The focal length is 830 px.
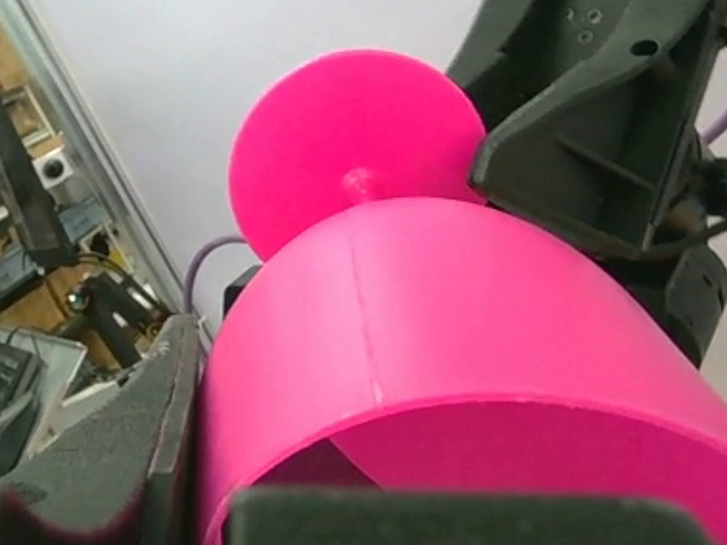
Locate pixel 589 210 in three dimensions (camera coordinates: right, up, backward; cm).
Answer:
(6.9, 2.0, -26.8)

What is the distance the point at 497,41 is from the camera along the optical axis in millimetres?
289

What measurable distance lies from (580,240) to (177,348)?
6.69 inches

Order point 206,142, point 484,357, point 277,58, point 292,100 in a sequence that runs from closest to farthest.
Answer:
point 484,357 → point 292,100 → point 277,58 → point 206,142

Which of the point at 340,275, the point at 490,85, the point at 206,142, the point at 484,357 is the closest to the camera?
the point at 484,357

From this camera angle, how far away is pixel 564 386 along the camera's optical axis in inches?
3.35

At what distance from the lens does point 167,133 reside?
895 mm

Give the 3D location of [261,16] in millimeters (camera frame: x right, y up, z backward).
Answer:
(-103, 257, -812)

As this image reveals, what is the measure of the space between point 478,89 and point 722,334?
64.3 centimetres

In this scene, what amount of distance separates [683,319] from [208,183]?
63.3cm

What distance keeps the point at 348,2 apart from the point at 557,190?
588 mm

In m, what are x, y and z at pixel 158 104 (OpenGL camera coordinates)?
(-0.227, 0.185, -0.883)

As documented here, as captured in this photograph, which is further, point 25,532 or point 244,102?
point 244,102

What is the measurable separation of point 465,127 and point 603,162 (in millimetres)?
59

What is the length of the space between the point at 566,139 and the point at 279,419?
183 millimetres

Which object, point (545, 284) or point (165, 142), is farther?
point (165, 142)

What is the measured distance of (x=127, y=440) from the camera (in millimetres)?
87

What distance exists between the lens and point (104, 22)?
2.811ft

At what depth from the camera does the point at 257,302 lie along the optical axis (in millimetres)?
120

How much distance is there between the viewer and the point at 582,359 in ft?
0.30

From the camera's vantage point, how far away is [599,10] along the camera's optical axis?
0.30 meters

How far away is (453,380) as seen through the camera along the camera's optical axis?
0.275 feet

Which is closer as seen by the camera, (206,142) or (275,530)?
(275,530)
